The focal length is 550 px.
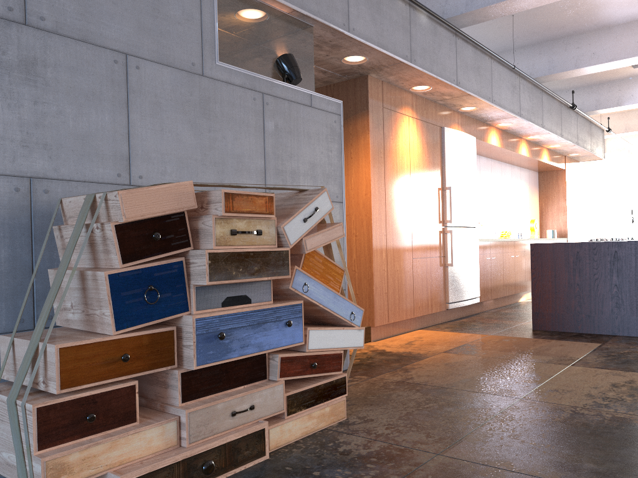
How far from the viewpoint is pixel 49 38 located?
260 centimetres

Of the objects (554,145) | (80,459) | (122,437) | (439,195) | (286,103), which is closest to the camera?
(80,459)

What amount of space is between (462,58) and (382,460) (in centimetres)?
500

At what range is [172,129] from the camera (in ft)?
10.3

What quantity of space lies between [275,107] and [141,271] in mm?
1960

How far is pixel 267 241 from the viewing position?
266 centimetres

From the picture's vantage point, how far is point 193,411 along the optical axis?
229cm

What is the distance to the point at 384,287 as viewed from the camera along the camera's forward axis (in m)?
5.74

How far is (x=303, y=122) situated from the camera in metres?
4.03

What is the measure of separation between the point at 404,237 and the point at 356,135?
48.7 inches

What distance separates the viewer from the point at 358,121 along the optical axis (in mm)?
5658

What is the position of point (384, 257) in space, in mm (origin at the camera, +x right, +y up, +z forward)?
(434, -72, 5753)

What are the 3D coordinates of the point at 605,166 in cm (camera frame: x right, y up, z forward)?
(755, 243, 1583)

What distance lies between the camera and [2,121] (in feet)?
7.98

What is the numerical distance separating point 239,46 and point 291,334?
2.05m

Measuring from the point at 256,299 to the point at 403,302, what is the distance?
3555 millimetres

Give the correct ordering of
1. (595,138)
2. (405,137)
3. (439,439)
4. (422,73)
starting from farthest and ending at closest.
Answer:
(595,138) → (405,137) → (422,73) → (439,439)

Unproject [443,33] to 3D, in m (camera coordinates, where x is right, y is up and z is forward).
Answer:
(1.08, 2.32, 5.87)

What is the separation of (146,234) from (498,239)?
22.2ft

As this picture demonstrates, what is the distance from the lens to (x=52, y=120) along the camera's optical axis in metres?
2.60

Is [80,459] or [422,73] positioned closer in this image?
[80,459]

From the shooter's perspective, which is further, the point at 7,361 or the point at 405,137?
the point at 405,137
